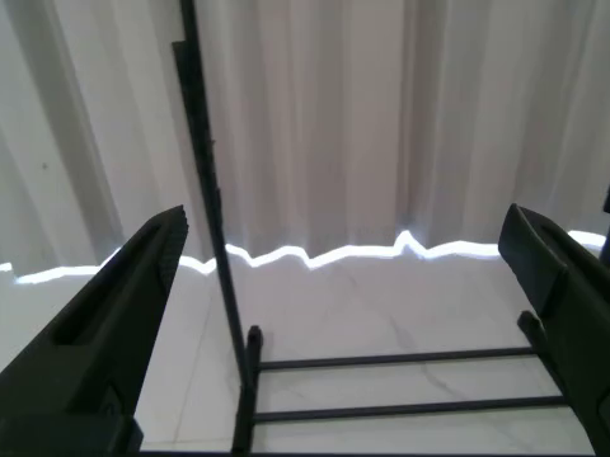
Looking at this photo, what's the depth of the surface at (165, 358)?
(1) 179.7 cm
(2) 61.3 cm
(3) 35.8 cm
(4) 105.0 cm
(4) 105.0 cm
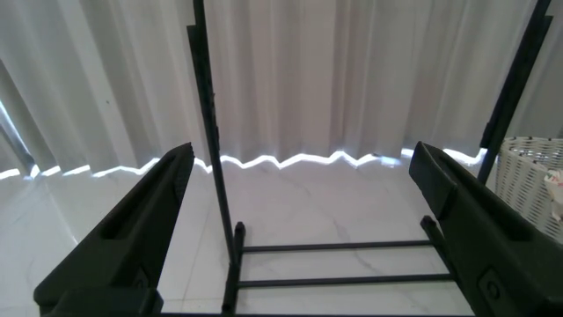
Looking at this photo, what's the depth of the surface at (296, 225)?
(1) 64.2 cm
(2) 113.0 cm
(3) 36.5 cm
(2) 113.0 cm
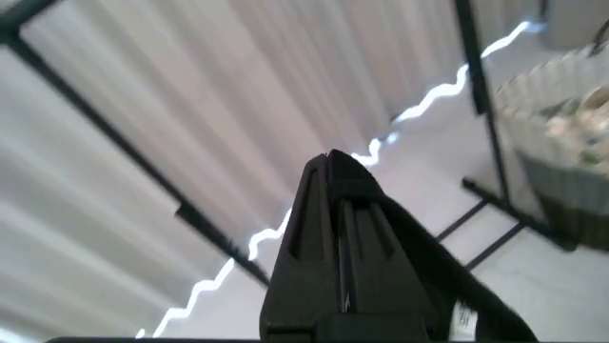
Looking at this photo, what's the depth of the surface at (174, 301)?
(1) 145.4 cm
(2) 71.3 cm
(1) 145.4 cm
